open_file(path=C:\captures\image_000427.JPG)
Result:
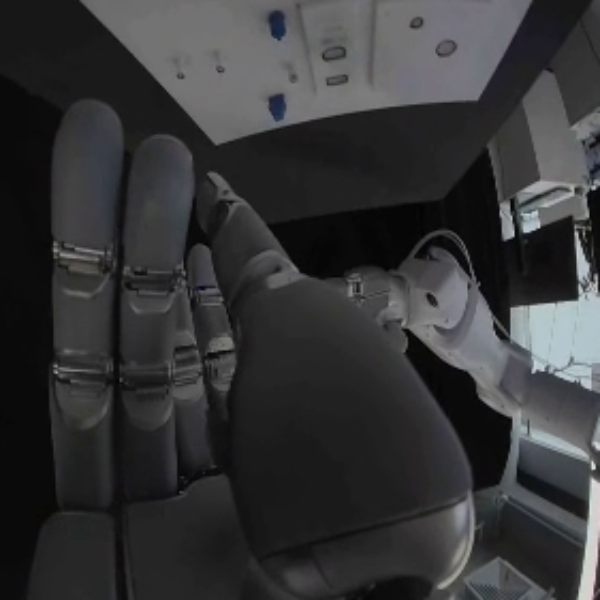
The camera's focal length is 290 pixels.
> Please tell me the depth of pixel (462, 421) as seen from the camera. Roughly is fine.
1.3 meters.
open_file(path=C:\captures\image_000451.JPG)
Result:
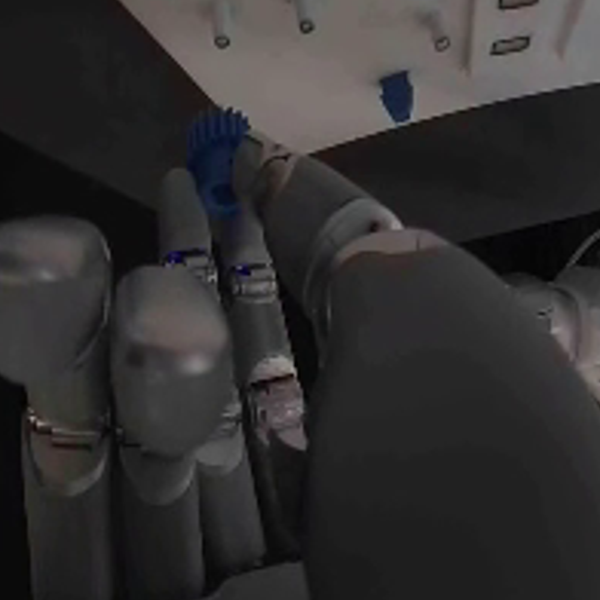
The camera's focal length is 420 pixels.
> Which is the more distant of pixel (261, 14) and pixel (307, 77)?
Pixel (307, 77).
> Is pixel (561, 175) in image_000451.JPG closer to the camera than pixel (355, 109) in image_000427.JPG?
Nope.
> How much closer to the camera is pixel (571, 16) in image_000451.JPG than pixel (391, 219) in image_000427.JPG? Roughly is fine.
1.2 meters.
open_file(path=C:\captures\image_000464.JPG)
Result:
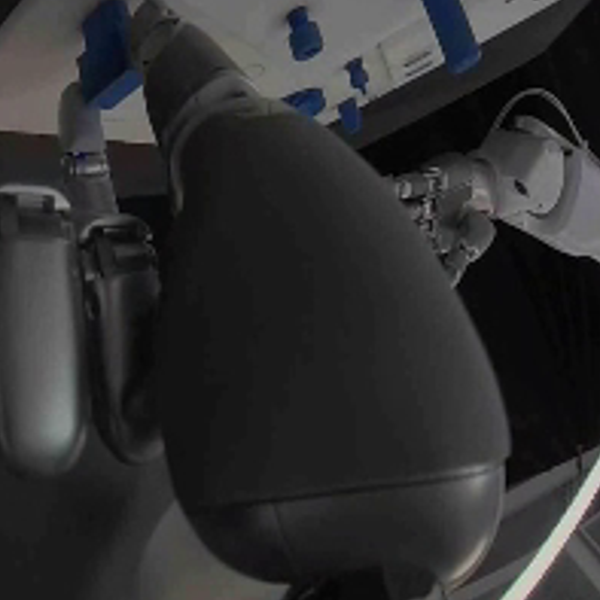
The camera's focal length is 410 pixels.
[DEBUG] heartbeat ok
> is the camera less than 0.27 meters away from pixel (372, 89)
Nope.
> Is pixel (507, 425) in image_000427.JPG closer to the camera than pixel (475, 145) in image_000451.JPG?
Nope.
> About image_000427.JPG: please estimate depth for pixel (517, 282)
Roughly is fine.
1.3 meters.
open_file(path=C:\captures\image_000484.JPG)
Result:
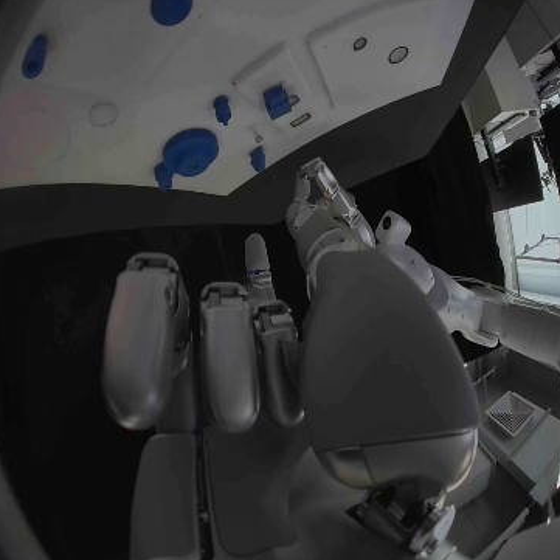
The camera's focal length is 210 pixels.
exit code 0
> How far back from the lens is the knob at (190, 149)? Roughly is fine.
0.2 meters.
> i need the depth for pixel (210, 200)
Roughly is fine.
0.4 meters.
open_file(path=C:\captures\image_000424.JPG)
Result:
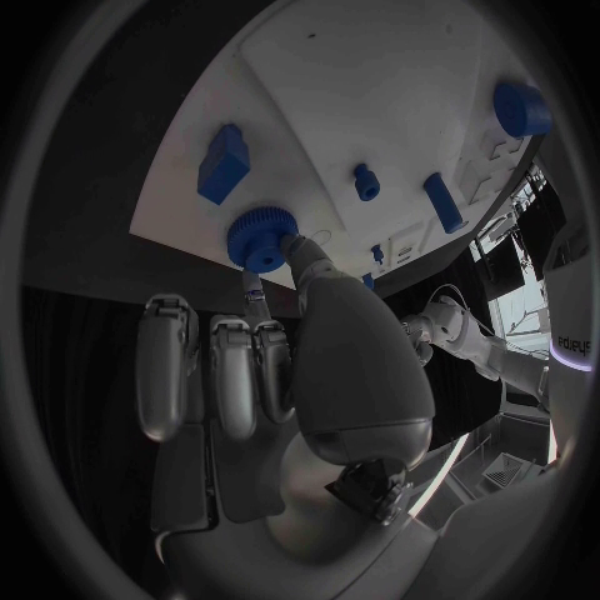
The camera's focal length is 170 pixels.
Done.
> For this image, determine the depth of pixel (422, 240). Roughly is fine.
0.2 meters.
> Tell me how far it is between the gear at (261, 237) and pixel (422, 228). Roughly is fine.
0.2 meters.
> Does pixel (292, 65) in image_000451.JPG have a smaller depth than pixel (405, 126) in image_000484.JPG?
Yep.
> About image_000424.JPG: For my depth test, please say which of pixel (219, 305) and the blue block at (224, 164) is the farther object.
Pixel (219, 305).
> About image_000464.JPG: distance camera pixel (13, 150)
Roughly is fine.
0.2 meters.
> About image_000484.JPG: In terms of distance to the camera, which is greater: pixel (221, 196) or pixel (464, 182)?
Pixel (464, 182).
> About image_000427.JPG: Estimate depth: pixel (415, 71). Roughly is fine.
0.3 meters.
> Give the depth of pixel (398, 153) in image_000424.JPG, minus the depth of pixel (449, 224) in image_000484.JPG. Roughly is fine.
-0.9 meters.
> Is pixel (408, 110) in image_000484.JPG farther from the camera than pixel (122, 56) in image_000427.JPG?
Yep.
